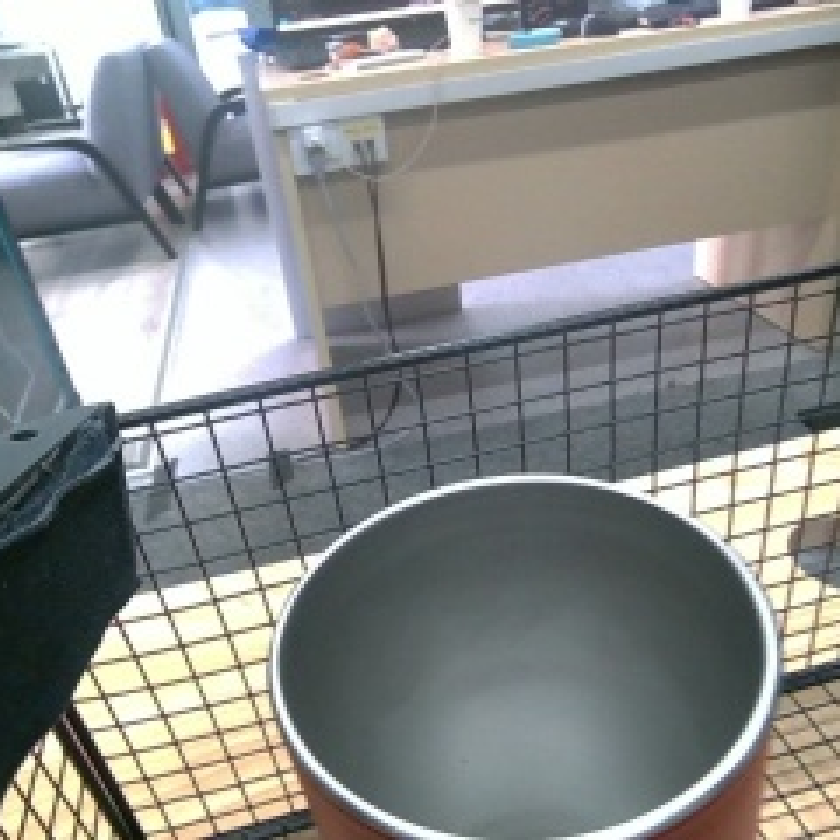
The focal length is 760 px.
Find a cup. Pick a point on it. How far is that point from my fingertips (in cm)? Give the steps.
Where the fingertips would meet: pixel (495, 434), depth ≈ 11.2 cm
Cup: pixel (526, 659), depth ≈ 17.7 cm
Ahead = object depth − fingertip depth = 17.7 − 11.2 = 6.5 cm
Right of the fingertips ≈ 1.3 cm
Down from the fingertips ≈ 5.4 cm
Distance = √(ahead² + right² + down²) = √(6.5² + 1.3² + 5.4²) = 8.5 cm
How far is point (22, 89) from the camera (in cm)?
308.1
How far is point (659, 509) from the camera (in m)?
0.149
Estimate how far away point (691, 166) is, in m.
1.553
